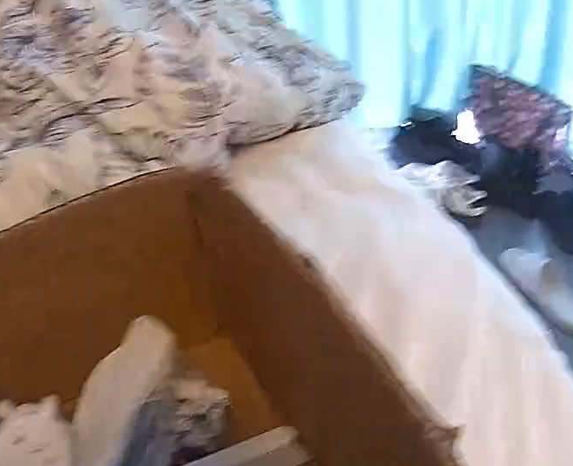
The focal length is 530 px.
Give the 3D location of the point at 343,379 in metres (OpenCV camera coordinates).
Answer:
(0.023, 0.057, 0.206)

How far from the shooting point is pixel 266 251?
0.239 metres

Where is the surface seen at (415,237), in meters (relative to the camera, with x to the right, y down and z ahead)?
(0.111, 0.001, 0.452)

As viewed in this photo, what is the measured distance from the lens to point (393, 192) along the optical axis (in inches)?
19.92

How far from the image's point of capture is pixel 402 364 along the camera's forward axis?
1.131 feet

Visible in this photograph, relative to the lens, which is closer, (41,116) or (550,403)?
(550,403)

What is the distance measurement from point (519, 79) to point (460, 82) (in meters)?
0.269

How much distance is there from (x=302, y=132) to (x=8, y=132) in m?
0.307

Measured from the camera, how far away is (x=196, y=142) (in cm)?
45.8

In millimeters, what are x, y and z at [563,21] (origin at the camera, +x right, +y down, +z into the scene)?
(997, -795, 1616)

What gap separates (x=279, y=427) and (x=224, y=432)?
3.4cm

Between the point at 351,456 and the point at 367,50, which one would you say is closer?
the point at 351,456

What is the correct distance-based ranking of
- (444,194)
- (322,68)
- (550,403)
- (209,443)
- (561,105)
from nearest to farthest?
1. (209,443)
2. (550,403)
3. (322,68)
4. (444,194)
5. (561,105)

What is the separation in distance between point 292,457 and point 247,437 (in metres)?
0.034

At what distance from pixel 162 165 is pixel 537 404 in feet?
1.143

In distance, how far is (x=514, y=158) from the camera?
157.4 centimetres

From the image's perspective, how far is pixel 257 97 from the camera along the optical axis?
1.616ft

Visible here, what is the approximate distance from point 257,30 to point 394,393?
49.7 cm

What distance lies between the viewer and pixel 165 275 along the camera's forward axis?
1.001ft

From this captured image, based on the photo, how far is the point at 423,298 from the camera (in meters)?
0.395

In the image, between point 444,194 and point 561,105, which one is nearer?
point 444,194

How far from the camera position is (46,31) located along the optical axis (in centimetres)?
49.9

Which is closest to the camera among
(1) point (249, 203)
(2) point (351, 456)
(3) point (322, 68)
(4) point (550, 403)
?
(2) point (351, 456)
